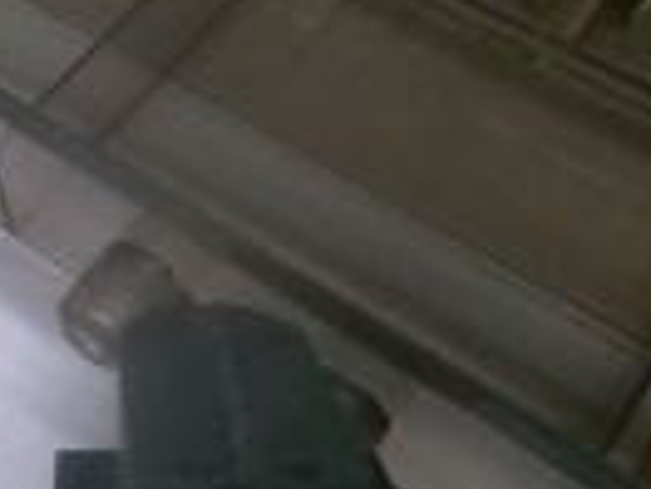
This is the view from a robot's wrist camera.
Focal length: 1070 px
Prompt: Give me the depth of the point at [91, 170]. I need it in mm. Tell me briefly.
Response: Depth: 104 mm.

Prompt: So which is further, the point at [263, 293] or the point at [17, 387]? Tell me briefly.
Response: the point at [17, 387]

Prompt: How far is the point at [214, 91] located from the point at [199, 106]? I need it in mm. Answer in a sentence.
Response: They're about 3 mm apart.

Prompt: For the log: distance between the point at [110, 343] and the point at [17, 387]? I need it in mm. Tell me briefly.
Response: ~25 mm

Prompt: Which one is more in the foreground, the point at [214, 91] or the point at [110, 343]? Tell me briefly.
Response: Going with the point at [110, 343].

Prompt: What depth does the camera see the point at [199, 106] at? I need it in mm. Tell me briefly.
Response: Estimated at 149 mm.

Prompt: What is the depth value of the point at [470, 66]? I need it in mm. Tell me briefly.
Response: Roughly 158 mm.

